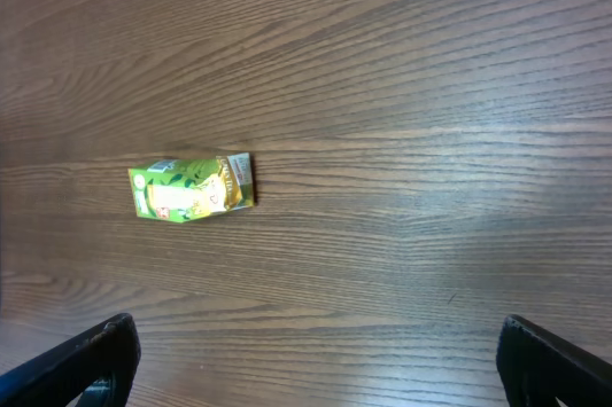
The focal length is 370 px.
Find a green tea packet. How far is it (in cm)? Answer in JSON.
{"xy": [193, 189], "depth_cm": 35.4}
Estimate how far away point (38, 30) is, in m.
0.536
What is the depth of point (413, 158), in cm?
31.5
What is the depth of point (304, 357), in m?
0.361
